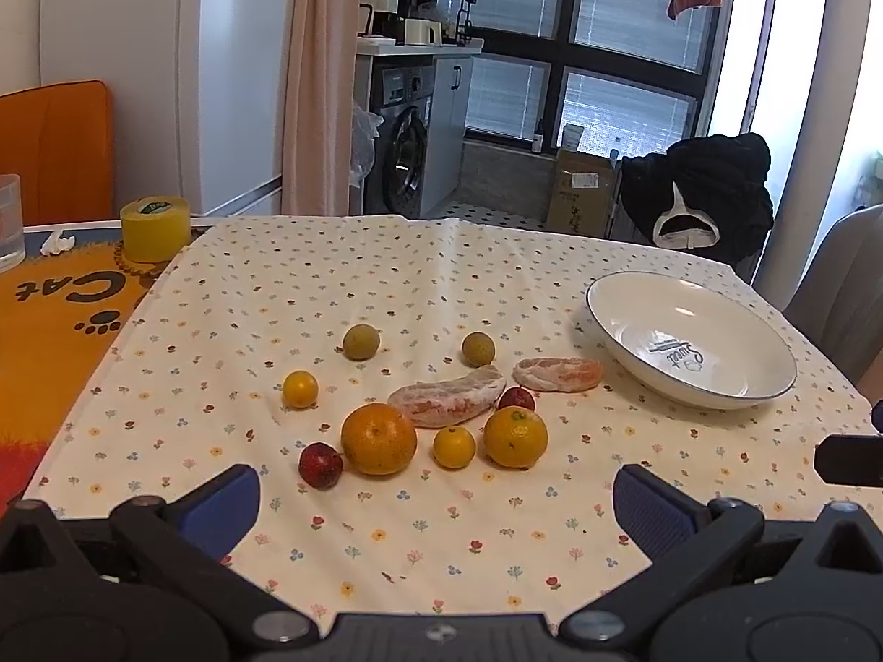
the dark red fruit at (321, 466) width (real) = 1.0 inches
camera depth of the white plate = 18.6 inches
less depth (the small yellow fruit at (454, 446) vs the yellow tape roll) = The small yellow fruit
